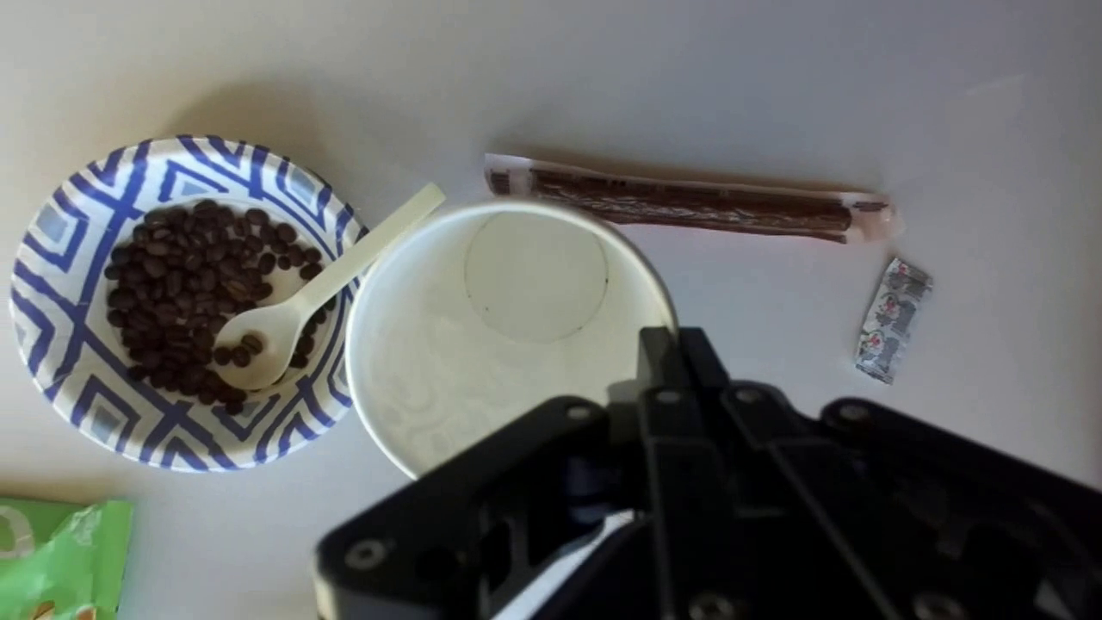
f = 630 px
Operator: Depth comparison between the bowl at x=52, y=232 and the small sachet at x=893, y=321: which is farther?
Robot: The small sachet.
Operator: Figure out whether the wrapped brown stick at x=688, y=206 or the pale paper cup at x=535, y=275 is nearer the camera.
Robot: The pale paper cup.
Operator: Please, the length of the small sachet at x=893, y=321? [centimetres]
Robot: 7.5 cm.
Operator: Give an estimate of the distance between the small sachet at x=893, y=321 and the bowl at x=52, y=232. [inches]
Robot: 17.5 in.
